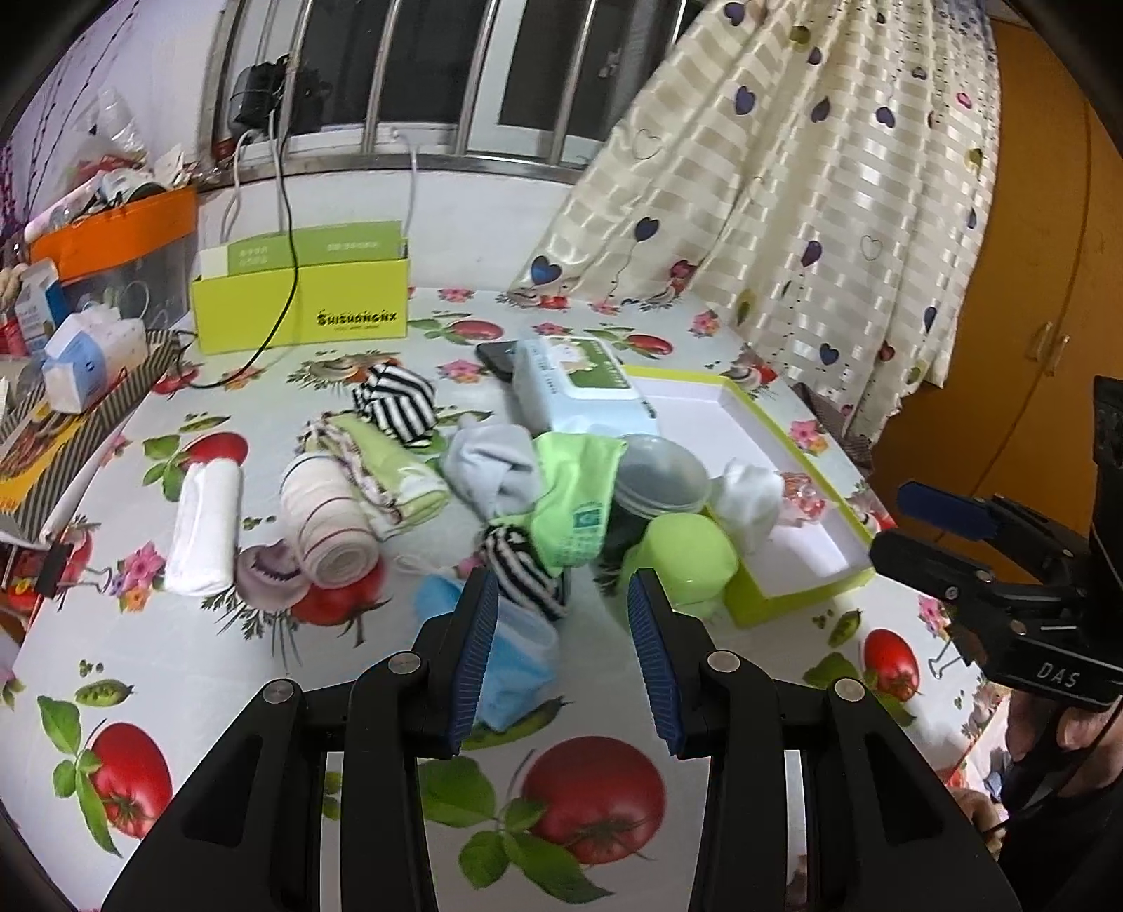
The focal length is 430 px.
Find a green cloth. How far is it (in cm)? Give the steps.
Position in the image: (567, 524)
Edges: (537, 501), (609, 508)
Size in the image = √((609 - 537)² + (508 - 501)²) = 72 px
Actual size ≈ 4.0 cm
Distance from the camera = focal length · actual size / size in the image = 430 · 4.0 / 72 = 23.9 cm
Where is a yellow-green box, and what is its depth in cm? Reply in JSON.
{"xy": [341, 302], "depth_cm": 41.5}
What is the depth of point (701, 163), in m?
0.49
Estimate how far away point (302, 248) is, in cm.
35.9
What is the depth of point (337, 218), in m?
0.50
